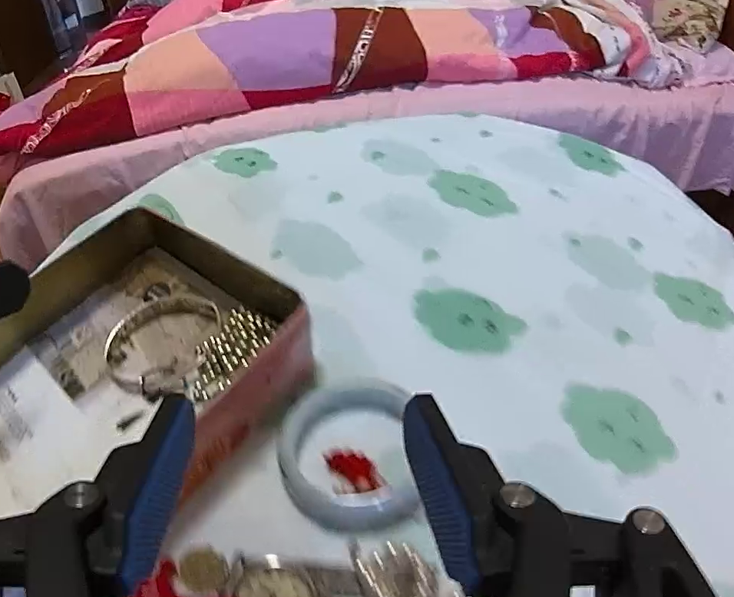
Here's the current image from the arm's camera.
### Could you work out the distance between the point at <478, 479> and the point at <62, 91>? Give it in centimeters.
Best guess: 102.4 cm.

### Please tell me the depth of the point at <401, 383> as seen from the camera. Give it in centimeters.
Close to 24.5 cm.

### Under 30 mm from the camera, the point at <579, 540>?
nope

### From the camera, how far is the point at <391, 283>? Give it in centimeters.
Roughly 29.2 cm from the viewpoint.

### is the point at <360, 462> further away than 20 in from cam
nope

